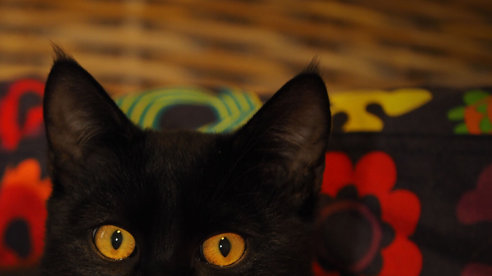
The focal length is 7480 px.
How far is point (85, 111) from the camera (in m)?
2.672
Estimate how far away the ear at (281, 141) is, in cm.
267.5
